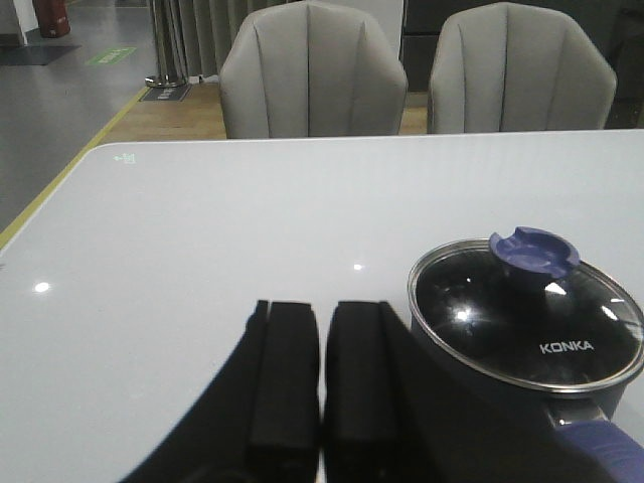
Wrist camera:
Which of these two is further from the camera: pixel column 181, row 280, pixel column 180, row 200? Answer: Of pixel column 181, row 280 and pixel column 180, row 200, the one farther from the camera is pixel column 180, row 200.
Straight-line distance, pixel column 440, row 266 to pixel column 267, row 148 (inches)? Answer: The 3D distance between pixel column 440, row 266 and pixel column 267, row 148 comes to 19.6 inches.
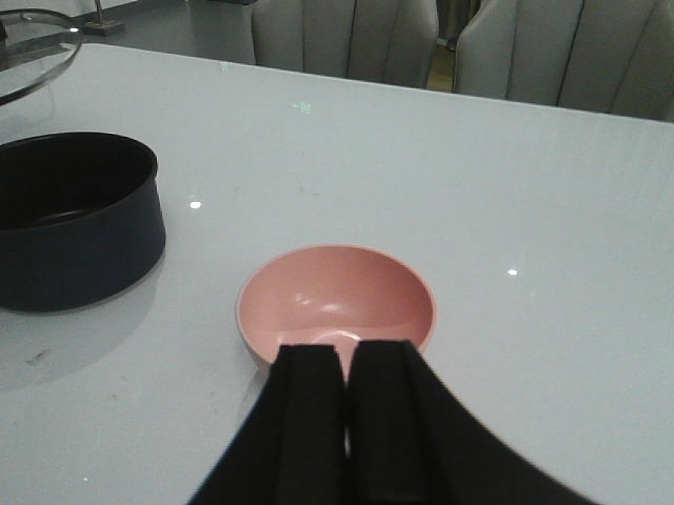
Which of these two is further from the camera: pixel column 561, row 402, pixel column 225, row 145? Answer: Of pixel column 561, row 402 and pixel column 225, row 145, the one farther from the camera is pixel column 225, row 145.
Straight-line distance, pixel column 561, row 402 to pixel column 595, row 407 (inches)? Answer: The 3D distance between pixel column 561, row 402 and pixel column 595, row 407 comes to 0.8 inches.
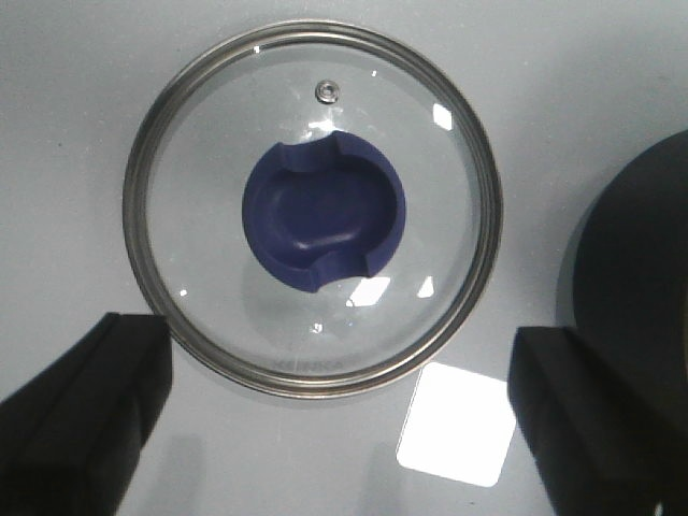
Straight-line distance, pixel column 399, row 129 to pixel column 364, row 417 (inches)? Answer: The 3D distance between pixel column 399, row 129 and pixel column 364, row 417 comes to 5.6 inches.
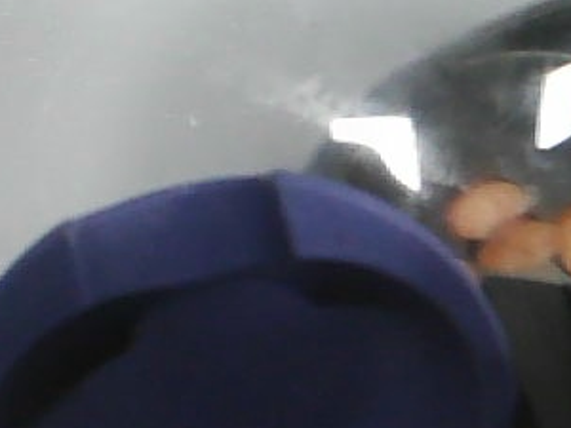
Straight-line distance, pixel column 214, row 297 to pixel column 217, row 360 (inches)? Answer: The 3D distance between pixel column 214, row 297 and pixel column 217, row 360 comes to 0.3 inches.
